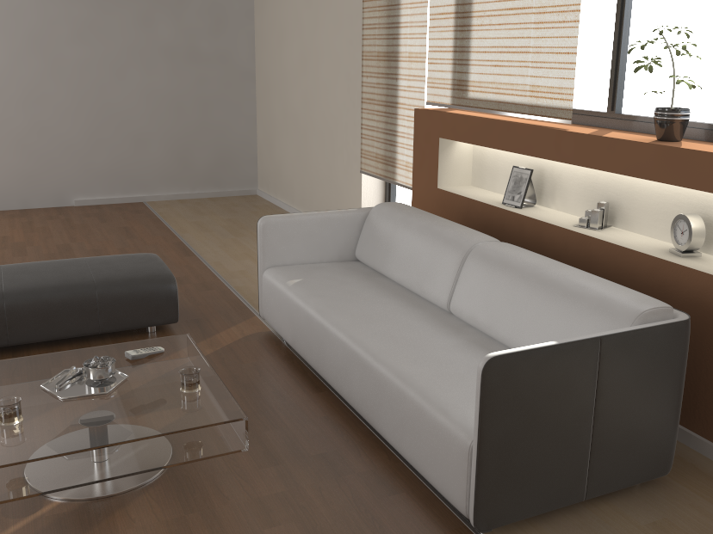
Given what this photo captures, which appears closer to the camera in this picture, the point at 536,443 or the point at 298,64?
the point at 536,443

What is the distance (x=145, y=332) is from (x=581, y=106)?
2.69 meters

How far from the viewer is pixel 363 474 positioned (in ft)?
9.50

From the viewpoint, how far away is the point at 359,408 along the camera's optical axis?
318 cm

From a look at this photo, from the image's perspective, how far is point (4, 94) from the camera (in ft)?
23.7

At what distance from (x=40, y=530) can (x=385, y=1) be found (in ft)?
13.3

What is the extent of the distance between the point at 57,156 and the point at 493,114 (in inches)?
190

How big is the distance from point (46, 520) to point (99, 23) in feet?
19.5

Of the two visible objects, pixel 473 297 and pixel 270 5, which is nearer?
pixel 473 297

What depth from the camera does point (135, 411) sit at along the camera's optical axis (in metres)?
2.73

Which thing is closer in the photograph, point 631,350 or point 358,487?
point 631,350

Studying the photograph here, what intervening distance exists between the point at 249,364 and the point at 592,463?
1.89 metres

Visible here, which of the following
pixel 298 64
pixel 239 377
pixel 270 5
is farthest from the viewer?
pixel 270 5

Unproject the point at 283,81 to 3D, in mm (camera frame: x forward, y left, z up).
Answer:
(7396, 703, 1802)

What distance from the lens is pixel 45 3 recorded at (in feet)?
23.6

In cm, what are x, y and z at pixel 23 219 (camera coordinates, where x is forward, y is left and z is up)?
(710, 304, 43)

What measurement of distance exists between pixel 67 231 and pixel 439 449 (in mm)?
5011

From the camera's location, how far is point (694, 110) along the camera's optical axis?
3.33 meters

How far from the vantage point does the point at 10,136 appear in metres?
7.35

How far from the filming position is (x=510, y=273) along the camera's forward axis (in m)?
3.20

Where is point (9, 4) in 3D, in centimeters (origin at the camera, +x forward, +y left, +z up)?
(707, 316, 240)

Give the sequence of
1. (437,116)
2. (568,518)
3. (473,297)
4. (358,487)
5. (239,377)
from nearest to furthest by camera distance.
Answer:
(568,518) → (358,487) → (473,297) → (239,377) → (437,116)

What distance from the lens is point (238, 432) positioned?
2789mm
